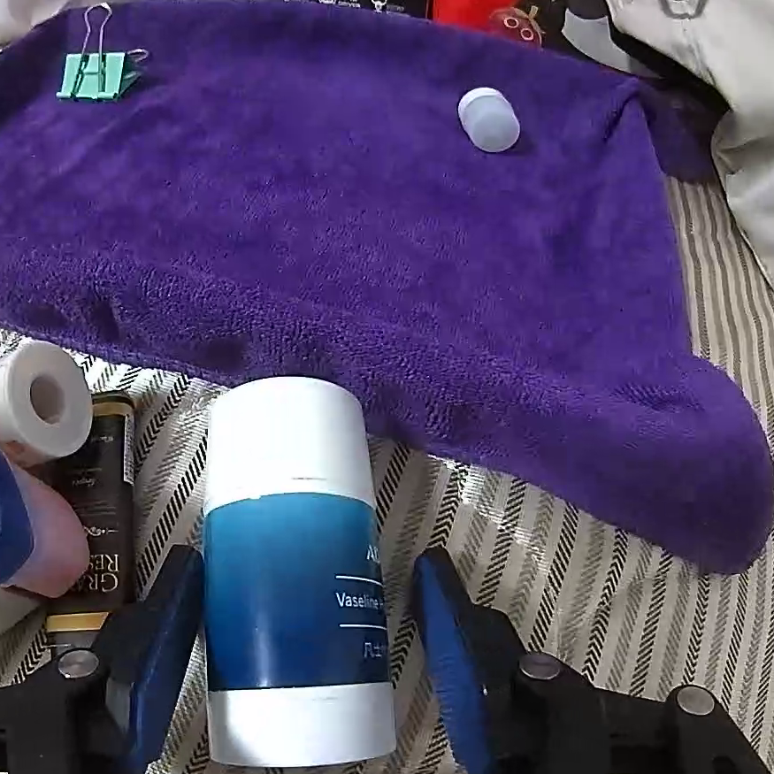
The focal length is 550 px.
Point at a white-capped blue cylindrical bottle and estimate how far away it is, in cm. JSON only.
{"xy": [295, 608], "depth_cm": 8.9}
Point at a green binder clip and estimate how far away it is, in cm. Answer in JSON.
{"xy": [99, 72], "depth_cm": 22.2}
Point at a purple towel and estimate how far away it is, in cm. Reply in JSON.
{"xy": [286, 201], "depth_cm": 18.2}
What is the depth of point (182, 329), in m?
0.126
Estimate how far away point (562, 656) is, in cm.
11.3
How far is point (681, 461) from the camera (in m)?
0.100
